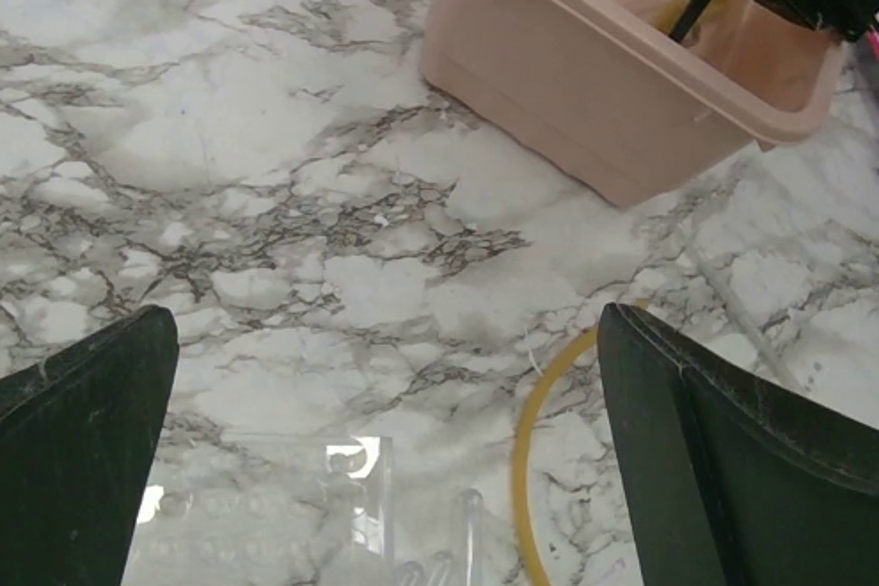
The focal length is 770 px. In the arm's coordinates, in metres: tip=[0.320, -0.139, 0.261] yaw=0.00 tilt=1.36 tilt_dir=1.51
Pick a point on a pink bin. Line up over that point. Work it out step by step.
Pink bin: at (638, 109)
Spot straight below the gripper: (247, 500)
Offset right in the image ≈ 0.169 m
Offset up in the image ≈ 0.186 m
Image right, in the arm's axes = (cos(yaw), sin(yaw)) = (cos(0.00), sin(0.00)) = (1.000, 0.000)
Image up, in the arm's axes = (-sin(yaw), cos(yaw)) = (0.000, 1.000)
Move = offset right × image right + offset up × image up = 0.169 × (1.000, 0.000) + 0.186 × (0.000, 1.000) = (0.169, 0.186) m
New position = tip + move = (0.320, -0.139) + (0.169, 0.186) = (0.489, 0.047) m
Distance to move = √(0.169² + 0.186²) = 0.251 m
Lined up already (within 0.02 m)? 0.251 ≥ 0.02, so no
